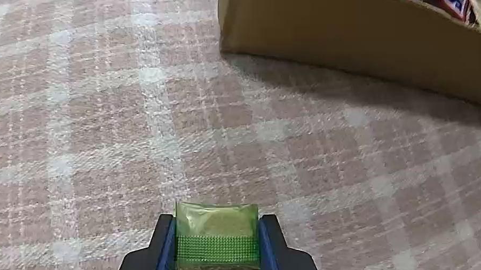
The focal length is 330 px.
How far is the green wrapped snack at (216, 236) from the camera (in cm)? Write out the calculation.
Actual span ≈ 2.3 cm
Edges: (216, 263), (217, 205)
Apparent span = √((217 − 216)² + (263 − 205)²) = 58 px
Distance = focal length × actual span ÷ apparent span = 330 × 2.3 ÷ 58 = 13.1 cm
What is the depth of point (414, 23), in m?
0.122
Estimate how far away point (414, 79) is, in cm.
16.5
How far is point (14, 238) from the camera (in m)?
0.118
